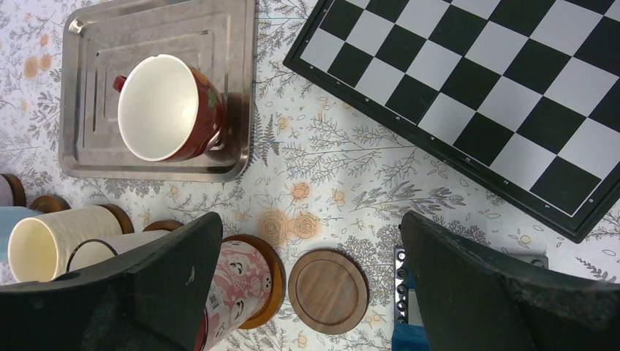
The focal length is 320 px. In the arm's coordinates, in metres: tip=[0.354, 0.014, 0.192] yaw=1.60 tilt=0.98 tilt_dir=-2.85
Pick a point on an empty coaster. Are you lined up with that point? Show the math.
Empty coaster: at (327, 292)
Where the gripper would land if lowered vertically: (379, 205)
Gap right in the picture: about -0.056 m
Gap up in the picture: about -0.091 m
Picture right, in the arm's axes = (cos(yaw), sin(yaw)) = (cos(1.60), sin(1.60)) = (-0.029, 1.000)
Picture up, in the arm's axes = (-sin(yaw), cos(yaw)) = (-1.000, -0.029)
Move = gap right * picture right + gap up * picture up = -0.056 * (-0.029, 1.000) + (-0.091) * (-1.000, -0.029) = (0.093, -0.053) m
New position = tip + move = (0.354, 0.014) + (0.093, -0.053) = (0.447, -0.039) m
Distance to move = sqrt(0.093^2 + (-0.053)^2) = 0.107 m
Lined up (within 0.02 m)? 0.107 >= 0.02, so no
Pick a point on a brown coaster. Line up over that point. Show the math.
Brown coaster: at (280, 273)
Where the gripper would land if lowered vertically: (379, 205)
Gap right in the picture: about -0.111 m
Gap up in the picture: about -0.076 m
Picture right, in the arm's axes = (cos(yaw), sin(yaw)) = (cos(1.60), sin(1.60)) = (-0.029, 1.000)
Picture up, in the arm's axes = (-sin(yaw), cos(yaw)) = (-1.000, -0.029)
Move = gap right * picture right + gap up * picture up = -0.111 * (-0.029, 1.000) + (-0.076) * (-1.000, -0.029) = (0.079, -0.109) m
New position = tip + move = (0.354, 0.014) + (0.079, -0.109) = (0.433, -0.095) m
Distance to move = sqrt(0.079^2 + (-0.109)^2) = 0.135 m
Already lined up (within 0.02 m)? 0.135 >= 0.02, so no
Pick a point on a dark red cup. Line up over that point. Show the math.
Dark red cup: at (168, 110)
Where the gripper would land if lowered vertically: (379, 205)
Gap right in the picture: about -0.248 m
Gap up in the picture: about 0.116 m
Picture right, in the arm's axes = (cos(yaw), sin(yaw)) = (cos(1.60), sin(1.60)) = (-0.029, 1.000)
Picture up, in the arm's axes = (-sin(yaw), cos(yaw)) = (-1.000, -0.029)
Move = gap right * picture right + gap up * picture up = -0.248 * (-0.029, 1.000) + 0.116 * (-1.000, -0.029) = (-0.109, -0.251) m
New position = tip + move = (0.354, 0.014) + (-0.109, -0.251) = (0.245, -0.237) m
Distance to move = sqrt((-0.109)^2 + (-0.251)^2) = 0.274 m
Already lined up (within 0.02 m)? 0.274 >= 0.02, so no
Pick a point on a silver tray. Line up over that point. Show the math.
Silver tray: at (146, 37)
Where the gripper would land if lowered vertically: (379, 205)
Gap right in the picture: about -0.321 m
Gap up in the picture: about 0.235 m
Picture right, in the arm's axes = (cos(yaw), sin(yaw)) = (cos(1.60), sin(1.60)) = (-0.029, 1.000)
Picture up, in the arm's axes = (-sin(yaw), cos(yaw)) = (-1.000, -0.029)
Move = gap right * picture right + gap up * picture up = -0.321 * (-0.029, 1.000) + 0.235 * (-1.000, -0.029) = (-0.226, -0.328) m
New position = tip + move = (0.354, 0.014) + (-0.226, -0.328) = (0.128, -0.314) m
Distance to move = sqrt((-0.226)^2 + (-0.328)^2) = 0.398 m
Already lined up (within 0.02 m)? 0.398 >= 0.02, so no
